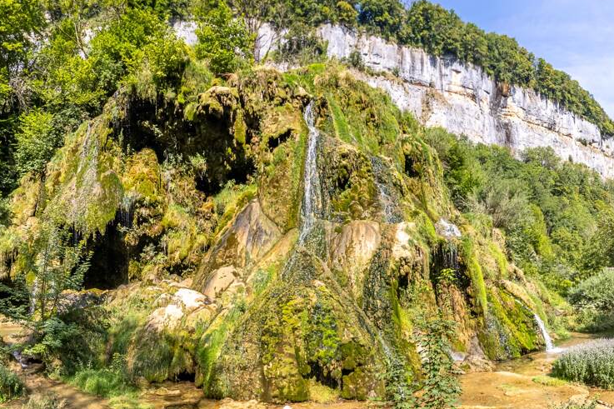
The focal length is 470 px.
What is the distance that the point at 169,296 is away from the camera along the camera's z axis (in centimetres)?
1603

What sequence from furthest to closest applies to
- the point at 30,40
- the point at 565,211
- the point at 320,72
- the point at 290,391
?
the point at 565,211 > the point at 30,40 > the point at 320,72 > the point at 290,391

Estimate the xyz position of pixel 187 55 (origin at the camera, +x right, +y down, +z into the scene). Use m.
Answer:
(-5.80, -7.19, 22.75)

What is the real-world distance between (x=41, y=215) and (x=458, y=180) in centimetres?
3176

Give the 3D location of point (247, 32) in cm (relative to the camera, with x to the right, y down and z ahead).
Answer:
(-380, -1100, 3019)

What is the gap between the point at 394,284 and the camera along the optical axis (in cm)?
1628

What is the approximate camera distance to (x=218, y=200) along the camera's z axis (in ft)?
70.7

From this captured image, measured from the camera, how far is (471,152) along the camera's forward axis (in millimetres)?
75541

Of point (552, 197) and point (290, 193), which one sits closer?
point (290, 193)

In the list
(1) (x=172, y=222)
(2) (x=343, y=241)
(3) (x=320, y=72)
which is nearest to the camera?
(2) (x=343, y=241)

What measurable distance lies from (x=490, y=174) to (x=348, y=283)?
47514mm

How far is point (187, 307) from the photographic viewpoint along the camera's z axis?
1526cm

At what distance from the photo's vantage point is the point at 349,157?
19.1 metres

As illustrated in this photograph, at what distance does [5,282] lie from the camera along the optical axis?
18691mm

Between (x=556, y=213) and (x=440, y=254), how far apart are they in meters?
59.6

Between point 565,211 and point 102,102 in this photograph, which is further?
point 565,211

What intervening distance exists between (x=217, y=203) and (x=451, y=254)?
10319mm

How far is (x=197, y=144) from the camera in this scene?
71.8 ft

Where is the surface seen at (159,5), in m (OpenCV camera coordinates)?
(-8.37, -11.27, 26.67)

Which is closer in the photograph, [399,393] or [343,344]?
[399,393]

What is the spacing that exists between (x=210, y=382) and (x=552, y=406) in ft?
27.7

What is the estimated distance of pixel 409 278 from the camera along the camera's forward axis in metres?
16.7

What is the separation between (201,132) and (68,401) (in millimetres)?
12824
